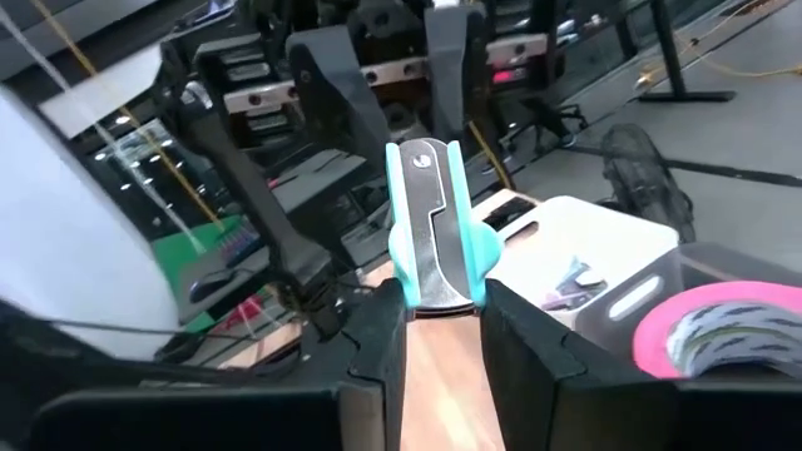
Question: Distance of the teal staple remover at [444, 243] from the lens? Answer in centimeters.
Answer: 10.6 cm

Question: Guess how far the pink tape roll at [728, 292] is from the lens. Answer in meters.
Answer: 0.288 m

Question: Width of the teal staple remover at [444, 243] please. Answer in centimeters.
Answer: 2.6 cm

